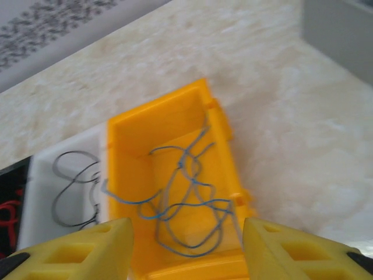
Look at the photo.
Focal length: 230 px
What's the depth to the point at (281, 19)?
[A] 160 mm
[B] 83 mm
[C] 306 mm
C
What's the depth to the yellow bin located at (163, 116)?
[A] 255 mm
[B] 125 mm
A
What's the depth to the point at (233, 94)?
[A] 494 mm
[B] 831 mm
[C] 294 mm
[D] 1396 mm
C
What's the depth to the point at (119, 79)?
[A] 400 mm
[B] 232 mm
A
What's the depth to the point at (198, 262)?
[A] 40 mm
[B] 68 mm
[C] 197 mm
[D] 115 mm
C
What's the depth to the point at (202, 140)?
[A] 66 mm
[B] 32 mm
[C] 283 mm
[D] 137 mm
C
